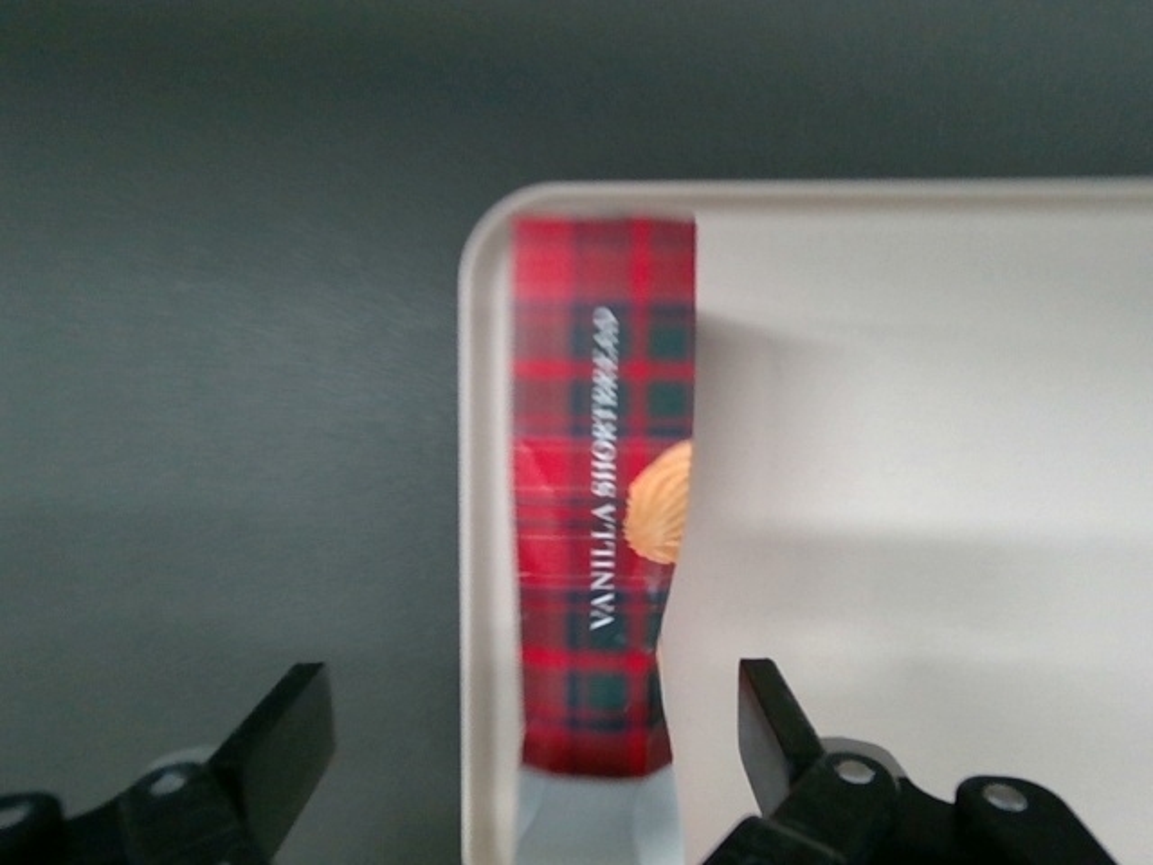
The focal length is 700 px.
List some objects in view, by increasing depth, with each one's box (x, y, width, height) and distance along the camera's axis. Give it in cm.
- red plaid shortbread package: [512, 216, 183, 562]; 14.4 cm
- white plastic tray: [461, 182, 692, 683]; 24.9 cm

